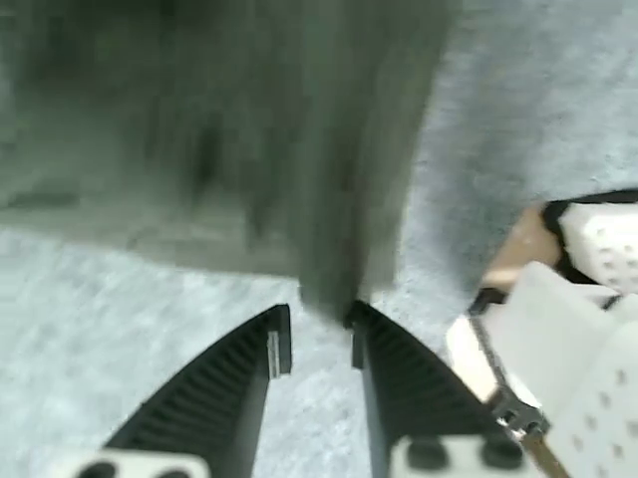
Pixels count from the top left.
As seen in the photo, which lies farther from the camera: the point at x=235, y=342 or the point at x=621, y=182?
The point at x=621, y=182.
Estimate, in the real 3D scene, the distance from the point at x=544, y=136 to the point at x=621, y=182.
4.0 centimetres or so.
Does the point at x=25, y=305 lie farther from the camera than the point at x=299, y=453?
No.
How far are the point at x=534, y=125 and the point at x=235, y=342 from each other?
About 11.9 centimetres, straight-line.
